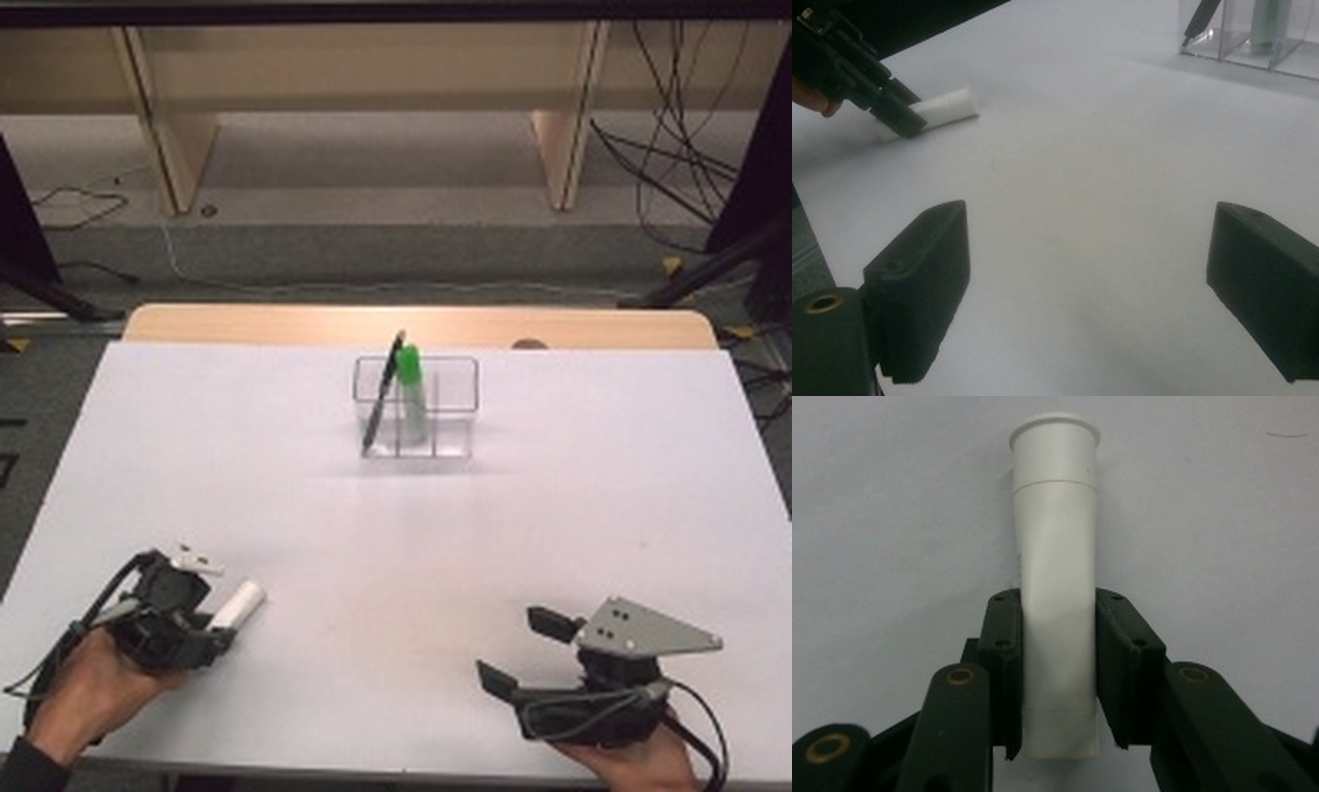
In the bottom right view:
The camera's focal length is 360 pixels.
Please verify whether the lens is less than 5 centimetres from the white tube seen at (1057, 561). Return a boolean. False
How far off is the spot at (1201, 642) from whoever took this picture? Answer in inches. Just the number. 4.5
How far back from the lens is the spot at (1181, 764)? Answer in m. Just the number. 0.062
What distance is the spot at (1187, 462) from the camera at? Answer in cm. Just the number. 12.3
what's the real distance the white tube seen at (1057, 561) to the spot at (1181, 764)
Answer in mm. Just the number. 45
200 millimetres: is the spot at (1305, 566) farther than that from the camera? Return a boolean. False
